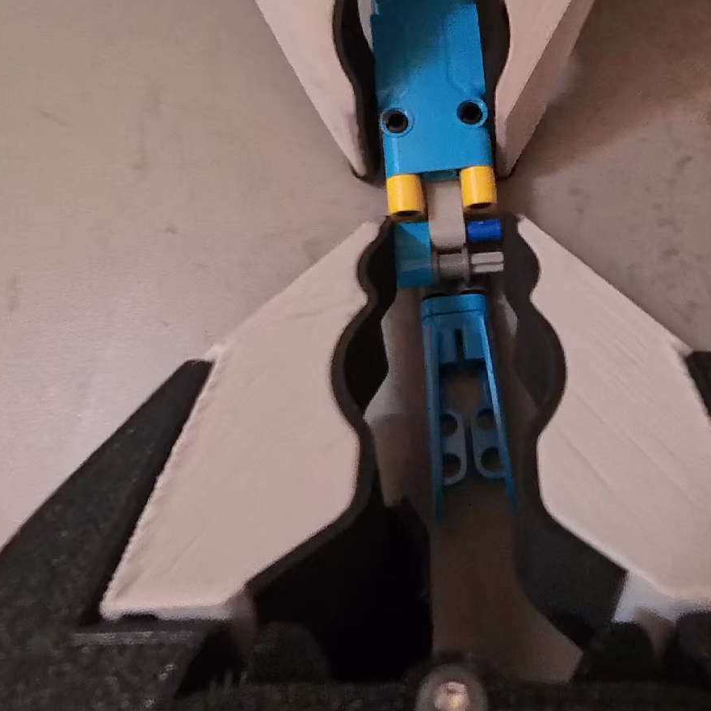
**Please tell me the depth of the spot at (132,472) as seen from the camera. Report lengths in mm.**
83 millimeters

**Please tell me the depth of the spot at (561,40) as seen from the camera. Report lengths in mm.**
118 millimeters

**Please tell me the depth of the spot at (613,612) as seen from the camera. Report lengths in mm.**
68 millimeters

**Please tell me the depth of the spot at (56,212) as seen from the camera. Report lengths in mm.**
171 millimeters

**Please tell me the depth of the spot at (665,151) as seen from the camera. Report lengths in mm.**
148 millimeters

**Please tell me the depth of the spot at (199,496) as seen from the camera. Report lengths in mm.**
79 millimeters

